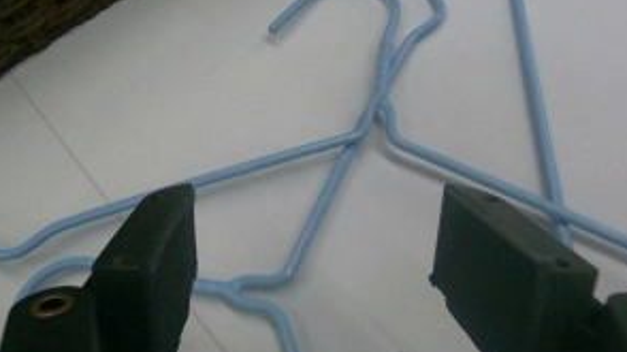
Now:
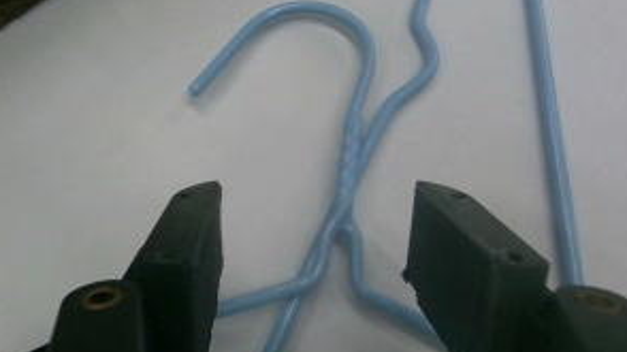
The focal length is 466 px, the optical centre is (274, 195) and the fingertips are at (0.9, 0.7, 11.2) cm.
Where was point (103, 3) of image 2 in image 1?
out of view
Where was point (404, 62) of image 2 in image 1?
[420, 11]
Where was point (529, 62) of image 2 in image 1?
[511, 13]
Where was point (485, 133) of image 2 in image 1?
[480, 55]
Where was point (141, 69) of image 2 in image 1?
[230, 20]
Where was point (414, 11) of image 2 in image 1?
out of view
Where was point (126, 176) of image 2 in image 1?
[221, 86]
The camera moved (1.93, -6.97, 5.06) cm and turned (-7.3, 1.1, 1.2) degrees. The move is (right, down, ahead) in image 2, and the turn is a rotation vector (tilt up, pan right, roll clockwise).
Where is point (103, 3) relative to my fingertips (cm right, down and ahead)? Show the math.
In image 1: out of view, so can't triangulate
Depth ≈ 17.9 cm
Right of the camera = (x - centre x) × depth / focal length = (103 - 274) × 17.9 / 466 = -6.6 cm
Down from the camera = (y - centre y) × depth / focal length = (3 - 195) × 17.9 / 466 = -7.4 cm
From the fingertips = (right, down, depth) - fingertips = (-6.6, -7.4, 17.9) - (0.9, 0.7, 11.2) = (-7.5, -8.1, 6.7) cm
Between the fingers? no
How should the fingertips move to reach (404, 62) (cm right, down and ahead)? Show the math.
In image 1: (420, 11)
Lens distortion: small
Without the rotation = (420, 11) rotated by (7.3, -1.1, -1.2) degrees = (414, -63)
Shift in y = -63 - 62 = -125 px
Pixels from centre = -63 - 195 = -258 px
Depth = (focal length × move down - pixels from centre × move ahead) / shift = (466 × (-6.97) - (-258) × 5.06) / (-125) = (-3248.02 - (-1305.48)) / (-125) = -1942.54 / (-125) = 15.5 cm
Right of the camera = (x - centre x) × depth / focal length = (404 - 274) × 15.5 / 466 = 4.3 cm
Down from the camera = (y - centre y) × depth / focal length = (62 - 195) × 15.5 / 466 = -4.4 cm
From the fingertips = (right, down, depth) - fingertips = (4.3, -4.4, 15.5) - (0.9, 0.7, 11.2) = (3.4, -5.1, 4.3) cm
Between the fingers? no
